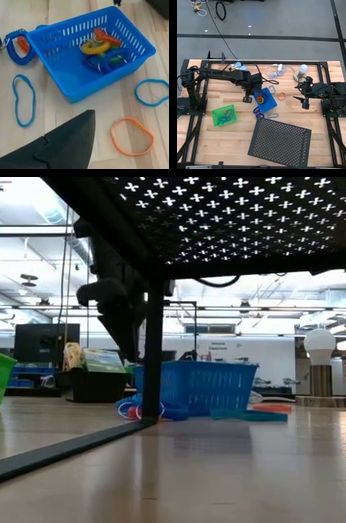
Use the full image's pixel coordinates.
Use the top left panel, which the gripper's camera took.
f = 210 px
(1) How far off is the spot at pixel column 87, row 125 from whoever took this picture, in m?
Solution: 0.09
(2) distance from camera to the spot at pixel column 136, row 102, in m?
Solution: 0.33
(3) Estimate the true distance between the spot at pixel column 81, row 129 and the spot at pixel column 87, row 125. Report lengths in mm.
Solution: 7
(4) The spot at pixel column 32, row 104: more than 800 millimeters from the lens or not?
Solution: No
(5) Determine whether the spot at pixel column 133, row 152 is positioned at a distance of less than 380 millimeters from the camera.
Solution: Yes
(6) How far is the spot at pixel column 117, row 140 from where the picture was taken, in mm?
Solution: 295
